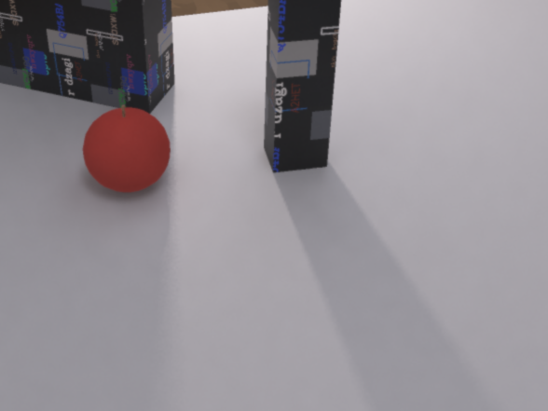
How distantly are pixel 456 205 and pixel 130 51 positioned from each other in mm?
316

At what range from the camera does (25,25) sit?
79.0cm

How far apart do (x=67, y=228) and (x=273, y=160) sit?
180mm

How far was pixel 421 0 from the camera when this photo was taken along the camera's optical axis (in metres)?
1.016

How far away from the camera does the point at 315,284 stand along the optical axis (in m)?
0.640

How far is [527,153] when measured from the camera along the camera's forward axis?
0.779 metres

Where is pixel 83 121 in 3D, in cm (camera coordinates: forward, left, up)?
(79.6, 17.6, 7.8)

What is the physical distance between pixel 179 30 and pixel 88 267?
0.380m

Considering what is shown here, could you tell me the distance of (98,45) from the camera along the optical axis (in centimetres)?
77.7

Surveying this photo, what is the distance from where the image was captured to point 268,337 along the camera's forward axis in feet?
1.962

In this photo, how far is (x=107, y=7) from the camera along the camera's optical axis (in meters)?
0.749

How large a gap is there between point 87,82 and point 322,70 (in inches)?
9.68

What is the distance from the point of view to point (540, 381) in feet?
1.890

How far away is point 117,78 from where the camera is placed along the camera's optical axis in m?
0.793

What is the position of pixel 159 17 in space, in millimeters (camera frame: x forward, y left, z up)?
(778, 104, 171)

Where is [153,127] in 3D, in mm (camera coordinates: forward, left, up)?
(689, 97, 63)
